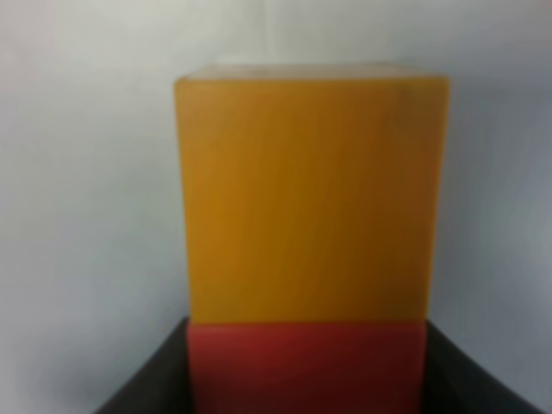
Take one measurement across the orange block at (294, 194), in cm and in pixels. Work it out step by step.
True size ≈ 4.2 cm
Edges: (184, 195), (436, 193)
Size in the image = √((436 − 184)² + (195 − 193)²) = 252 px
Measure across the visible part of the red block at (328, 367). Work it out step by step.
True size ≈ 4.4 cm
Edges: (190, 367), (423, 367)
Size in the image = 423 − 190 = 233 px
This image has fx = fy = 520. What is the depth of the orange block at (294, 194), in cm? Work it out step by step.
Depth = focal length × true size / size in the image = 520 × 4.2 / 252 = 8.7 cm
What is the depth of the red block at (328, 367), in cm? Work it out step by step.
Depth = focal length × true size / size in the image = 520 × 4.4 / 233 = 9.8 cm
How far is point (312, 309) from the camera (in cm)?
9.6
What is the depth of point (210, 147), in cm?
8.6
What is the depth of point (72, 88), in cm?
11.9
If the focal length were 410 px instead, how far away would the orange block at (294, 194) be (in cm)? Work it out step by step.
Depth = focal length × true size / size in the image = 410 × 4.2 / 252 = 6.8 cm
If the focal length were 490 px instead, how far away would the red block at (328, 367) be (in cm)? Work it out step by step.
Depth = focal length × true size / size in the image = 490 × 4.4 / 233 = 9.3 cm
